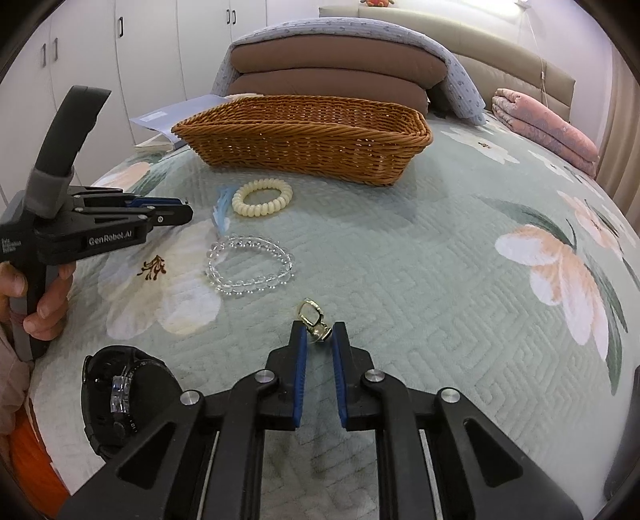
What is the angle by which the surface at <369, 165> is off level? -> 70 deg
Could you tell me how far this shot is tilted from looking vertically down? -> 44 deg
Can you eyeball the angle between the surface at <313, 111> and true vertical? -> 22 deg
